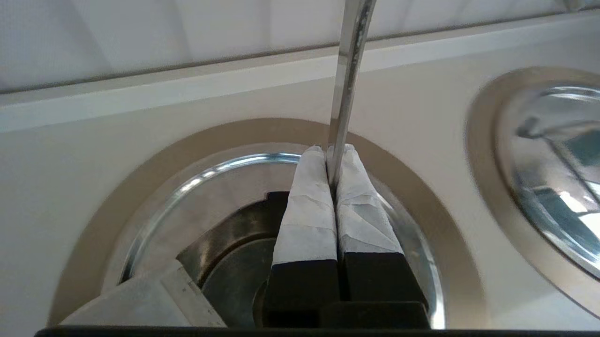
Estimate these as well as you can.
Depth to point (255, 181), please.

About 27.3 cm from the camera.

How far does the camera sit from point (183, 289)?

22.0 cm, roughly.

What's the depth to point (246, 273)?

23.9 cm.

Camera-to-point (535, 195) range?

Point (535, 195) sits about 28.9 cm away.

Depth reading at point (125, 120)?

29.2 cm from the camera.

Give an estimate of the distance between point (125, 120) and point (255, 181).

Just about 14.2 cm.

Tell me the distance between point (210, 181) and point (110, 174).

I'd say 8.8 cm.

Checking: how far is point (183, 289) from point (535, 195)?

They're about 32.4 cm apart.

